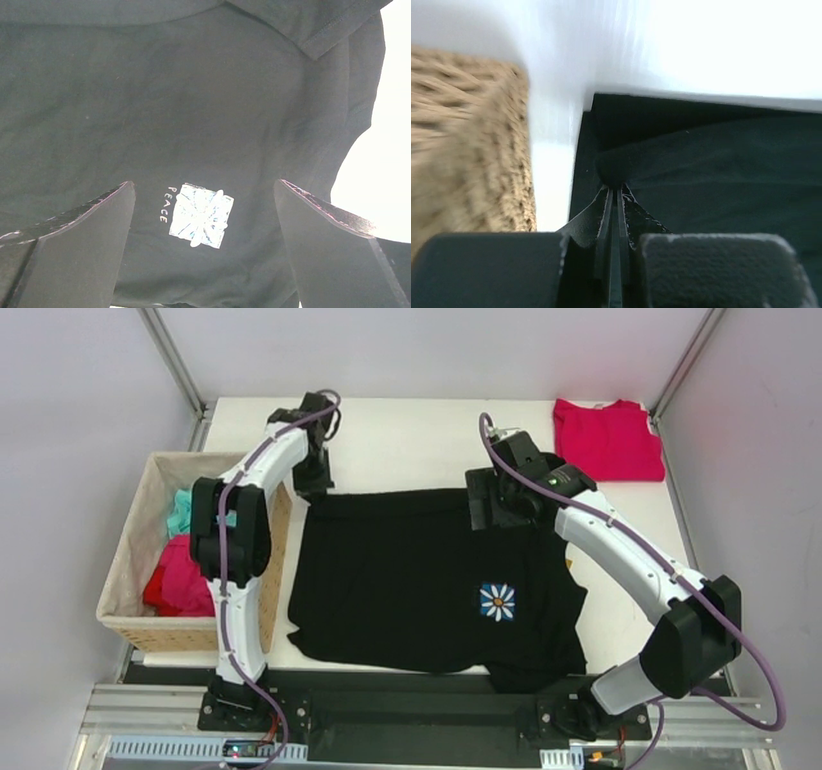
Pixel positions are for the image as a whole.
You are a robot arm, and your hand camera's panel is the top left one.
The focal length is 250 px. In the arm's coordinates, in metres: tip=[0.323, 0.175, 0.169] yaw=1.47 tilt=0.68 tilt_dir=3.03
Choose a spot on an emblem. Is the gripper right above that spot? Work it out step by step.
Emblem: at (199, 215)
Going straight down, the gripper lands at: (204, 146)
Gap right in the picture ≈ -0.007 m
Gap up in the picture ≈ -0.088 m
Picture right, in the arm's axes = (cos(yaw), sin(yaw)) = (cos(1.47), sin(1.47)) = (0.101, 0.995)
Picture up, in the arm's axes = (-sin(yaw), cos(yaw)) = (-0.995, 0.101)
Move = gap right * picture right + gap up * picture up = -0.007 * (0.101, 0.995) + (-0.088) * (-0.995, 0.101) = (0.087, -0.016) m
Goal = tip + move = (0.323, 0.175) + (0.087, -0.016) = (0.410, 0.159) m
Distance to move = sqrt(0.087^2 + (-0.016)^2) = 0.088 m
Lined up (within 0.02 m)? 0.088 >= 0.02, so no
